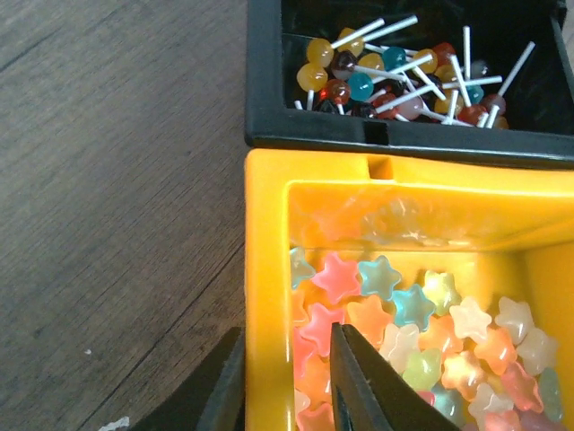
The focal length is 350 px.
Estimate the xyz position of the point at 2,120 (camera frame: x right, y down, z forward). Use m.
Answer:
(-0.127, -0.043, 0.153)

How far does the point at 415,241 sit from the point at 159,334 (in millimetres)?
113

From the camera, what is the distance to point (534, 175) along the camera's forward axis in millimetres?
103

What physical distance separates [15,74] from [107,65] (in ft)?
0.13

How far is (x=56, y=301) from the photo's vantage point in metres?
0.14

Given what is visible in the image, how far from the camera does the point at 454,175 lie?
0.10 meters

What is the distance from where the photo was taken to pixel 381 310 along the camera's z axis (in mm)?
152

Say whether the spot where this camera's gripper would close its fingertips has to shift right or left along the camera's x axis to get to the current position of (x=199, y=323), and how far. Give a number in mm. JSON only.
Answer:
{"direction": "left", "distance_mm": 39}

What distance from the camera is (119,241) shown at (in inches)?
5.88

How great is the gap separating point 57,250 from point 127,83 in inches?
3.35

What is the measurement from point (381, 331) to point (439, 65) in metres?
0.15

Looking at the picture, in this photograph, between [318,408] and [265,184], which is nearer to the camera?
[265,184]

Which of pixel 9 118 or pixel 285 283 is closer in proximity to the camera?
pixel 285 283

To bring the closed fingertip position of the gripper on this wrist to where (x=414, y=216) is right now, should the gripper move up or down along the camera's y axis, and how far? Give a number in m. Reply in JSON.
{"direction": "up", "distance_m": 0.035}

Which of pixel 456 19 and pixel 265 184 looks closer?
pixel 265 184

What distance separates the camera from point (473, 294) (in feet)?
0.54

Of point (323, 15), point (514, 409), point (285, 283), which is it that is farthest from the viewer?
point (323, 15)

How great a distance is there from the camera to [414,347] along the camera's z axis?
0.15 meters

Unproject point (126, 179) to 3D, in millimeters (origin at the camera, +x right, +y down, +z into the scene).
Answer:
(-74, -18, 157)

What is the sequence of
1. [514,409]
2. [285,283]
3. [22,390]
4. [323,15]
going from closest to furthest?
1. [285,283]
2. [22,390]
3. [514,409]
4. [323,15]

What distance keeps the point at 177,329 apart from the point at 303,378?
0.181ft

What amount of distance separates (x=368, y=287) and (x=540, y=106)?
0.13 metres

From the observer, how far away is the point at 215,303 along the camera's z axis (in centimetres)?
15.0

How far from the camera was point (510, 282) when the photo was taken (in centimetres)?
17.1

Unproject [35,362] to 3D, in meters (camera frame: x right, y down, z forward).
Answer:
(-0.096, 0.054, 0.131)

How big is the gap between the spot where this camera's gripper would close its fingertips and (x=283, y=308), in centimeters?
2.2

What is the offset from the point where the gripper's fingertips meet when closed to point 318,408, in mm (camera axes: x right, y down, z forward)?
(10, 40, 42)
